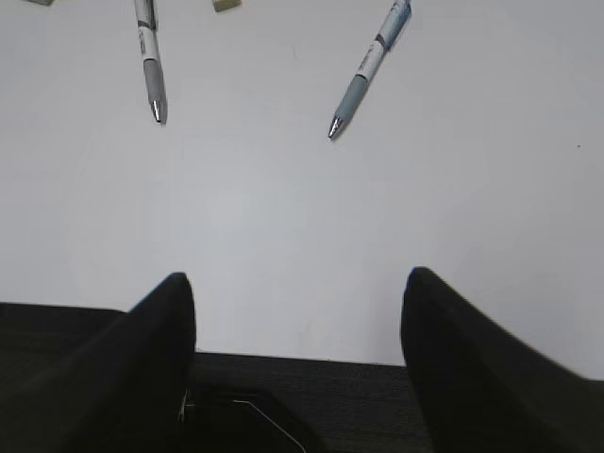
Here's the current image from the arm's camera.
### How far off are the gripper fingertips from the pen located at [399, 13]? In cm, please. Tell me briefly.
Something like 31.5 cm.

